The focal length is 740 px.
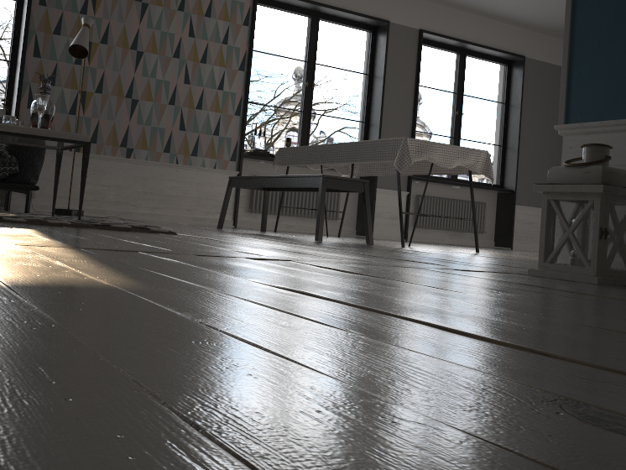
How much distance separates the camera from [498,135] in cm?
1034

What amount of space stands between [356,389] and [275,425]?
13 centimetres

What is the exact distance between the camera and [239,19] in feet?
25.6

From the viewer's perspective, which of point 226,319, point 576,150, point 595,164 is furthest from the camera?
point 576,150

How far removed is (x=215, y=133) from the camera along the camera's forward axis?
774 cm

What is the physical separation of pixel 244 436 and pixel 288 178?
202 inches

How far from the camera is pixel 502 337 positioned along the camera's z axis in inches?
35.3

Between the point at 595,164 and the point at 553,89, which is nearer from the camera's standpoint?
the point at 595,164

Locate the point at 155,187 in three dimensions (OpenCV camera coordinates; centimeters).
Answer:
(-159, -48, 743)

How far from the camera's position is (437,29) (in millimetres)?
9220

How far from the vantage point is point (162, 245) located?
246 cm

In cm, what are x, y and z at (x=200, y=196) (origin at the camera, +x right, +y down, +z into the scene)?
(-117, -40, 769)

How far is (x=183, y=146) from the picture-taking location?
756 centimetres

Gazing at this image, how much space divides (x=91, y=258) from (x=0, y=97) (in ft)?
122

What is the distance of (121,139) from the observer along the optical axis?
722 cm

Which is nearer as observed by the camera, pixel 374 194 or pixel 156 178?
pixel 156 178

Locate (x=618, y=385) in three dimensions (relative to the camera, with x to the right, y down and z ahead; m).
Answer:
(0.27, 0.13, 0.67)

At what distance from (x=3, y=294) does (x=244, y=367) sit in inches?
17.4

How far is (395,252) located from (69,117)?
13.6 ft

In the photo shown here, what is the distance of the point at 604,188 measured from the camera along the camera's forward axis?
2416 mm

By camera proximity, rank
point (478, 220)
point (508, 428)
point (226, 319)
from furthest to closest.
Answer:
point (478, 220) → point (226, 319) → point (508, 428)

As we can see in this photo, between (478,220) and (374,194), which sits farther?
(478,220)

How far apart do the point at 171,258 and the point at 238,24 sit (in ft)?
21.1
